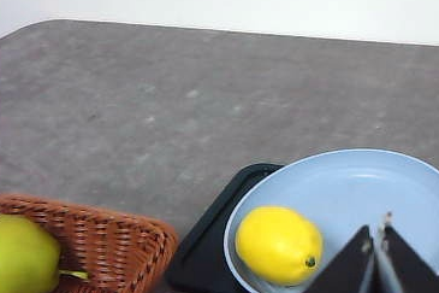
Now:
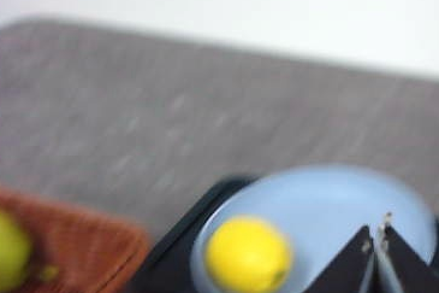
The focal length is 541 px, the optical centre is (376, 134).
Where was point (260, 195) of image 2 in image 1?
[284, 182]
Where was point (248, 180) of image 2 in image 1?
[270, 167]
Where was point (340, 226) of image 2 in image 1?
[368, 206]
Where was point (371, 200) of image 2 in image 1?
[397, 178]
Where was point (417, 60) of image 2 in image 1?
[433, 31]
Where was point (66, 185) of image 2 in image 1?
[89, 186]
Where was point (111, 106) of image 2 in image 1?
[127, 104]
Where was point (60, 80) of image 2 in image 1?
[74, 81]
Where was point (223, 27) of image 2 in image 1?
[231, 14]
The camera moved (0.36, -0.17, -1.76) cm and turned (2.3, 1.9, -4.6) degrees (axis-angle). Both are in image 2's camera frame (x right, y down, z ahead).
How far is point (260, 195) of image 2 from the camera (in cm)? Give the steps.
Same point in image 1: (284, 182)
Lens distortion: small
Corrected for the turn = (284, 182) rotated by (-2.3, -1.9, 4.6) degrees = (261, 196)
Parallax in x = 261 - 260 = 1 px, too small to triangulate
Depth ≈ 51.6 cm
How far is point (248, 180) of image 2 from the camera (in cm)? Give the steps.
Same point in image 1: (270, 167)
Lens distortion: small
Corrected for the turn = (270, 167) rotated by (-2.3, -1.9, 4.6) degrees = (248, 180)
Parallax in x = 248 - 248 = 0 px, too small to triangulate
Depth ≈ 57.0 cm
